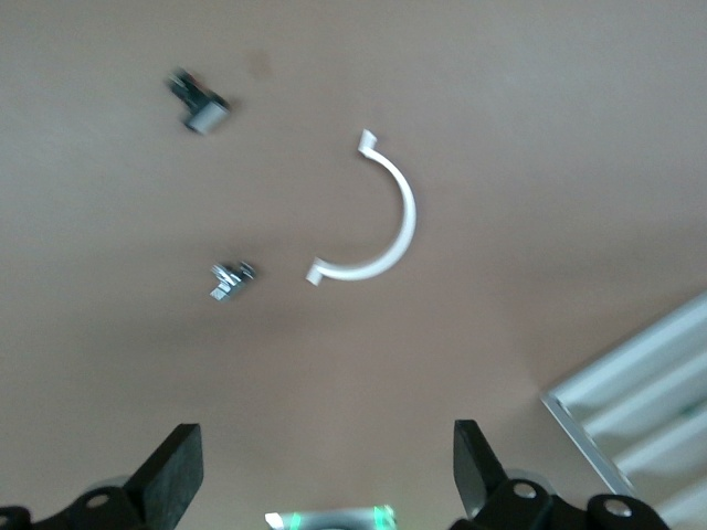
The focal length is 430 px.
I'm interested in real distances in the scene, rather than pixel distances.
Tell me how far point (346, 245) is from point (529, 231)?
23.1 cm

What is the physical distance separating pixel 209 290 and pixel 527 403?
1.526 feet

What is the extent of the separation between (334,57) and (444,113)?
142 millimetres

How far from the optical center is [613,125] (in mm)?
502

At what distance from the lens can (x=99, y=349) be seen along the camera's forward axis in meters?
0.581

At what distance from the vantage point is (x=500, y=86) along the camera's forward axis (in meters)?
0.492

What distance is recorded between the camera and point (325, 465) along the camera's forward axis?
0.631m

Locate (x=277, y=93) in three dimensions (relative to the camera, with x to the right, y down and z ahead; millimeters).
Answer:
(-92, -205, 494)

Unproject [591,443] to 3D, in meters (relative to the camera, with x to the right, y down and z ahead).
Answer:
(0.271, 0.200, 0.490)

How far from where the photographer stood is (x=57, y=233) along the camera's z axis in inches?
21.19

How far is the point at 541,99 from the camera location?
1.624ft

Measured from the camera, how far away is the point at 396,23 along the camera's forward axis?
474mm

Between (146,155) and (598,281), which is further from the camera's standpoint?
(598,281)

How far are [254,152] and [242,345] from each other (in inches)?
9.96

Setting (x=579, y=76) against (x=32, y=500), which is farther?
(x=32, y=500)

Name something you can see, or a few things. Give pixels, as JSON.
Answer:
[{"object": "drawer fronts", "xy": [646, 387]}]

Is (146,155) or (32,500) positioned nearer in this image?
(146,155)

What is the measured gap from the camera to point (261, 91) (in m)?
0.494
